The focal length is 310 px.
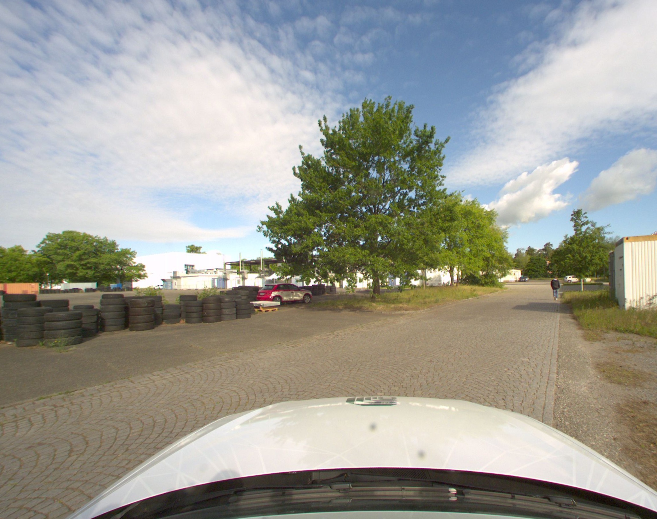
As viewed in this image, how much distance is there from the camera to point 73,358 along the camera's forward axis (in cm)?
684

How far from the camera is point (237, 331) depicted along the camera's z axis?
978 centimetres

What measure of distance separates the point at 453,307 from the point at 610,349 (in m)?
11.2

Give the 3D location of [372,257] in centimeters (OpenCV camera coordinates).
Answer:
(208, -10, 1417)

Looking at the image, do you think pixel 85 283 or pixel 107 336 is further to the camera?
pixel 85 283

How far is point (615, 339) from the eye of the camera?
632 centimetres

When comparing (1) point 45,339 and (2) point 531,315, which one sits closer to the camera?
(1) point 45,339

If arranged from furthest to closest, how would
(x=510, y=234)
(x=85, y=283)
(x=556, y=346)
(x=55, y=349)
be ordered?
(x=85, y=283) → (x=510, y=234) → (x=55, y=349) → (x=556, y=346)

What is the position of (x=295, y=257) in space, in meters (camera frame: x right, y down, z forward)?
(-1.84, -0.11, 18.66)

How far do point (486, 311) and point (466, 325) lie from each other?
4.48m

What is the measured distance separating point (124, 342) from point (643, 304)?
15.8 metres

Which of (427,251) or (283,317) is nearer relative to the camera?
(283,317)

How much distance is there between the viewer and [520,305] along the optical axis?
15.8 m

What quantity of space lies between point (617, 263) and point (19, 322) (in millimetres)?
20424

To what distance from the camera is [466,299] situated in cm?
2166

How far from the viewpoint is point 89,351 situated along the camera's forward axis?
7544mm

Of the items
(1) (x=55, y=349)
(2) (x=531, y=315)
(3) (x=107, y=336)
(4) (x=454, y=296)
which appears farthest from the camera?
(4) (x=454, y=296)

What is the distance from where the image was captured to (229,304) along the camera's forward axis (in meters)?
13.5

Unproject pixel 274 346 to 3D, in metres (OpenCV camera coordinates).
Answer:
(-1.28, 2.10, 7.64)

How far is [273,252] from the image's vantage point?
18281mm

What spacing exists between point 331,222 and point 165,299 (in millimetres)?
9258

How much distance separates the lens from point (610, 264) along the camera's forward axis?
43.1ft

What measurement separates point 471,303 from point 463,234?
39.4 feet
